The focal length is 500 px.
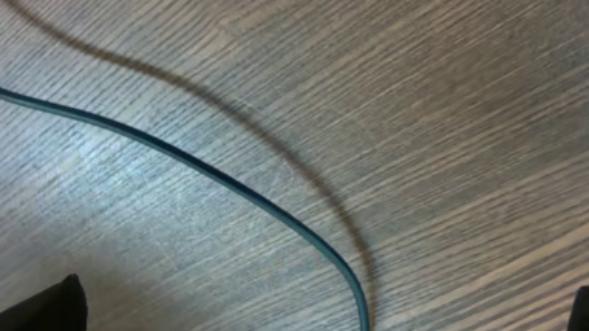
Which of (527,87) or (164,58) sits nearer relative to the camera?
(527,87)

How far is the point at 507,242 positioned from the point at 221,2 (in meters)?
0.137

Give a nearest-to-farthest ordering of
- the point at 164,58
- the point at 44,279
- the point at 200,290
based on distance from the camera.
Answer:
1. the point at 164,58
2. the point at 200,290
3. the point at 44,279

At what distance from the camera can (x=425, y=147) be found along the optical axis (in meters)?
0.177

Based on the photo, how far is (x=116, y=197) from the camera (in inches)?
8.78

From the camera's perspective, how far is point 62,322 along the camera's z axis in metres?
0.093

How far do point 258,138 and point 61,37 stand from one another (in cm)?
9.6

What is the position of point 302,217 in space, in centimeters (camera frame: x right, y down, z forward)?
(0.3, 2.0, 19.9)

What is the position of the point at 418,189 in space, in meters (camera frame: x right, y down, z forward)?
(0.045, 0.009, 0.182)

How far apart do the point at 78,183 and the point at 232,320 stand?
90 mm

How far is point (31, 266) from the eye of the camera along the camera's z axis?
24.8cm

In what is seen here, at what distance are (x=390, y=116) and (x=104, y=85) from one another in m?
0.119

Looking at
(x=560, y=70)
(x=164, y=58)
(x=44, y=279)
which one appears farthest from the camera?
(x=44, y=279)

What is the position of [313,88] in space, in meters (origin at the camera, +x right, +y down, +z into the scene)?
(0.007, -0.028, 0.185)

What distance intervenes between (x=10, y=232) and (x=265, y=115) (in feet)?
0.468

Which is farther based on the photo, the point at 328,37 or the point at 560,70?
the point at 328,37

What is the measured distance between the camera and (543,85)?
0.524 feet

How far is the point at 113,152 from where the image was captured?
0.218 metres

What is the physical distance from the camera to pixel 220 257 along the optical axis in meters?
0.214

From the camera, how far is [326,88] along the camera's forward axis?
18.3 cm

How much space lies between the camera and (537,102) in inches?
6.37

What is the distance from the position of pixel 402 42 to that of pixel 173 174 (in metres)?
0.107

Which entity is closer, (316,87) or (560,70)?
(560,70)
